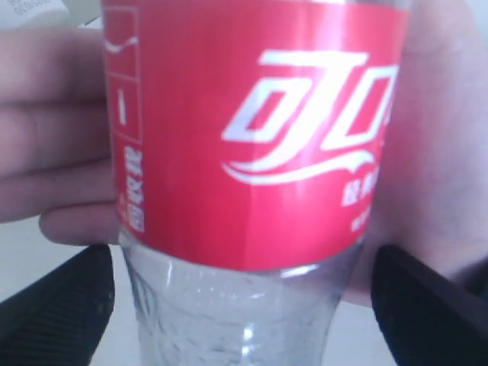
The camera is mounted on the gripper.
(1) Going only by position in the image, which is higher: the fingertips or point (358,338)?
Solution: In the image, the fingertips appear higher than point (358,338).
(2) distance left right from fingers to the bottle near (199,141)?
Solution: 1.0 centimetres left or so.
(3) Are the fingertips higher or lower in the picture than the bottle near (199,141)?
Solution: The fingertips are lower in the picture.
